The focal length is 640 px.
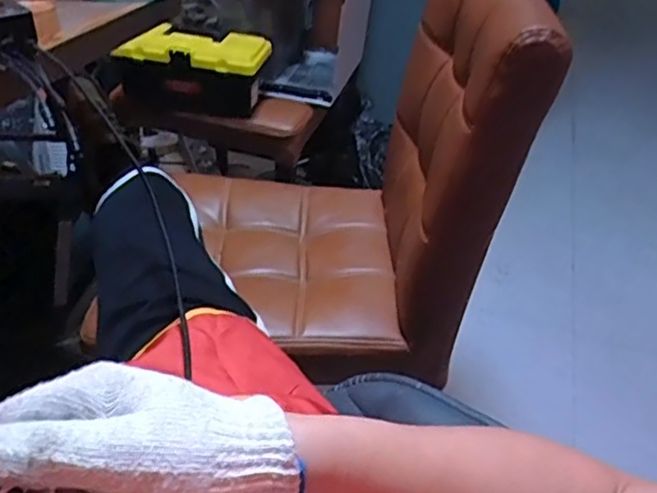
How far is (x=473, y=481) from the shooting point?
342 millimetres

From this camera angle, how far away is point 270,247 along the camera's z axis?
0.972m

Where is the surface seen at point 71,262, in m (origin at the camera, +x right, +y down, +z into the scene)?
(-0.490, 0.031, 1.227)

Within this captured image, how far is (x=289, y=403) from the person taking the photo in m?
0.528

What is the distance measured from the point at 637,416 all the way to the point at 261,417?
1223 mm

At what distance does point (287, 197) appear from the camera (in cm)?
106.7

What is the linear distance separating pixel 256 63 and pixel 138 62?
0.743 ft

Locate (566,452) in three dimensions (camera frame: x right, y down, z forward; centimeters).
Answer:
(14.7, 12.7, 39.0)

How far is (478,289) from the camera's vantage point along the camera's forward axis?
5.925 ft

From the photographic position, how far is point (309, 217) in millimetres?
1053

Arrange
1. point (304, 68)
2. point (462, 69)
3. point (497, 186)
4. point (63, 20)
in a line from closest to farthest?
point (497, 186) → point (462, 69) → point (63, 20) → point (304, 68)

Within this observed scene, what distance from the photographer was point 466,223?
2.375 feet

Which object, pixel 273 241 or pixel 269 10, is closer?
pixel 273 241

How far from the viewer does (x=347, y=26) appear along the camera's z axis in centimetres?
162.5

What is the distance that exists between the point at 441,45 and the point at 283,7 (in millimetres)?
541

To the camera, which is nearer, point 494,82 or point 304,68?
point 494,82

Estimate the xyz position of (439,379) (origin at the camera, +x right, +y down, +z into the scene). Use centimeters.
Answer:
(14.3, 17.0, 81.6)

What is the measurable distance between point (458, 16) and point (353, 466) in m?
0.669

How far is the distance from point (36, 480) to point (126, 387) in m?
0.051

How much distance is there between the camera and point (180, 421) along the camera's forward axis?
276 mm

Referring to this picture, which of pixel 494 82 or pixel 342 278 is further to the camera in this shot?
pixel 342 278

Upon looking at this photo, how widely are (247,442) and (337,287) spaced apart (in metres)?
0.646

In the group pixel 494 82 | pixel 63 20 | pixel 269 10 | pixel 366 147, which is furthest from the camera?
pixel 366 147
